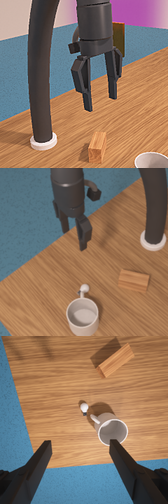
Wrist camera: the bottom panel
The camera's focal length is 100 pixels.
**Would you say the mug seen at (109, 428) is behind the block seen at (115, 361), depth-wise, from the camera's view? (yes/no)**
yes

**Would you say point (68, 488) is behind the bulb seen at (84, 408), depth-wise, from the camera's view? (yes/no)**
yes

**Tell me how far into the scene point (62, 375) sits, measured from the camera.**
33.3 cm

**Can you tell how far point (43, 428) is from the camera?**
38.6 cm

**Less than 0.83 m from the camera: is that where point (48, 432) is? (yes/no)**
yes

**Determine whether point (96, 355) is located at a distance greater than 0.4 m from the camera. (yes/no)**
no

